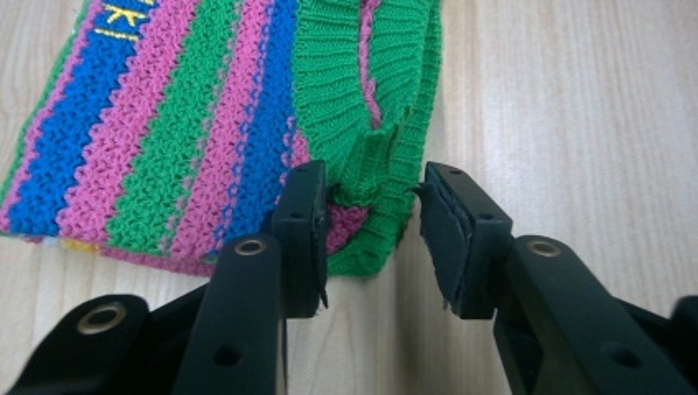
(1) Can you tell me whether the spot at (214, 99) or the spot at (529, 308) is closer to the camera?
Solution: From the camera's viewpoint, the closer of the spot at (214, 99) and the spot at (529, 308) is the spot at (529, 308).
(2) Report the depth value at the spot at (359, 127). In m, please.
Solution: From the lens, the spot at (359, 127) is about 0.108 metres away.
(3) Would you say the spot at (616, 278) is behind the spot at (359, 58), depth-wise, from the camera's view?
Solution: no
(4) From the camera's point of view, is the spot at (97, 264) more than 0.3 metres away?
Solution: no
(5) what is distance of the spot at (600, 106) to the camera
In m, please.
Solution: Relative to the camera, the spot at (600, 106) sits at a depth of 0.120 metres.
